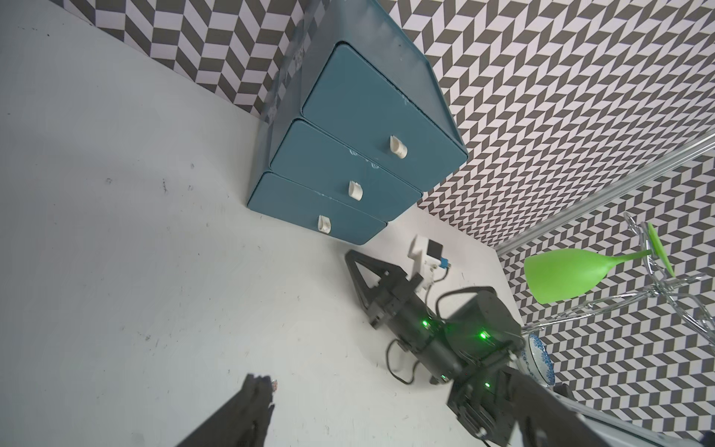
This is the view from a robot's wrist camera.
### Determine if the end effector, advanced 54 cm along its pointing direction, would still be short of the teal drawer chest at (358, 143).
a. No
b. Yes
a.

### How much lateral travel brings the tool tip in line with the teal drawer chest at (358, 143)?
17 mm left.

